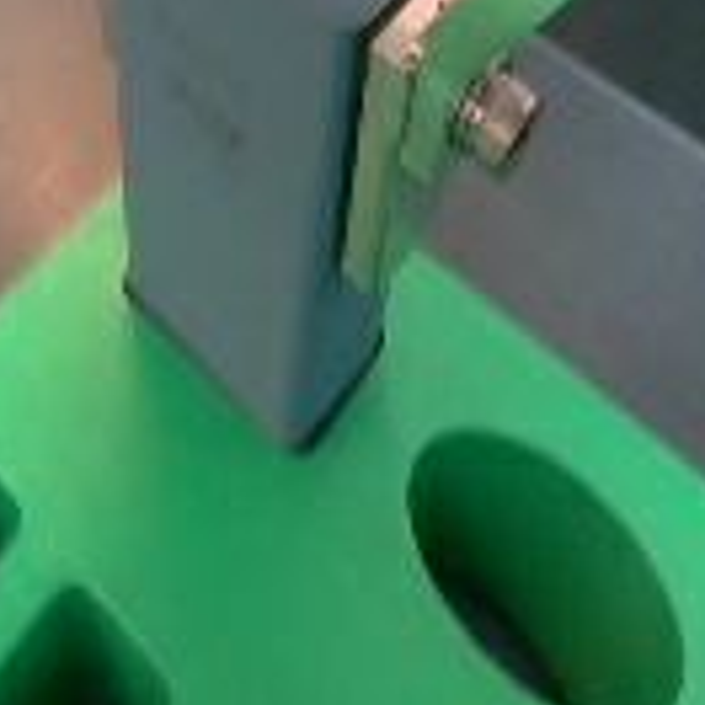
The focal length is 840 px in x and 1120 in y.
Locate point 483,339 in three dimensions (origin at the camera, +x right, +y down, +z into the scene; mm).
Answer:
(29, -2, 195)

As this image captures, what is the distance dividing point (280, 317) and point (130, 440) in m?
0.043

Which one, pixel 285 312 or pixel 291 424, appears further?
pixel 291 424

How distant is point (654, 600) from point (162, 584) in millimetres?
97

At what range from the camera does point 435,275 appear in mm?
201

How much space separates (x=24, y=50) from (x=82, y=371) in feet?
0.510

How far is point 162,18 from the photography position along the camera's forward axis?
0.410 ft

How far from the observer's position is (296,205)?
12.8cm

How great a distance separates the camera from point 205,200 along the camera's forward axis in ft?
0.465

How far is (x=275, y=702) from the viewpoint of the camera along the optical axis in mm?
148

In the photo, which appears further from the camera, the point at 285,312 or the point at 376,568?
the point at 376,568

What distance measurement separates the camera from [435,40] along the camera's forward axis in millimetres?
107

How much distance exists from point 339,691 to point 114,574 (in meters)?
0.044

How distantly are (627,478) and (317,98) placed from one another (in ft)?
0.338

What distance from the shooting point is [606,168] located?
1.000ft

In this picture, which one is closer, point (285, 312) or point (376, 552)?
point (285, 312)

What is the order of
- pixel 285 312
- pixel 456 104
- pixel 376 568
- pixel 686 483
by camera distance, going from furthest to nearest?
pixel 686 483
pixel 376 568
pixel 285 312
pixel 456 104

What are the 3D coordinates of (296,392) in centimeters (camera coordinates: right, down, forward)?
(-1.1, 0.6, 15.7)

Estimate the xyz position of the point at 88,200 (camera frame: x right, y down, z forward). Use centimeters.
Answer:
(-8.5, -3.7, 25.8)

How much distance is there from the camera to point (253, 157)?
0.128 meters

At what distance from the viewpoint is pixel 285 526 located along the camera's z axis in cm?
16.4

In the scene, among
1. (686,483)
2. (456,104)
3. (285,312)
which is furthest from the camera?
(686,483)

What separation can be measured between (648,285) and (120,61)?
0.646 ft
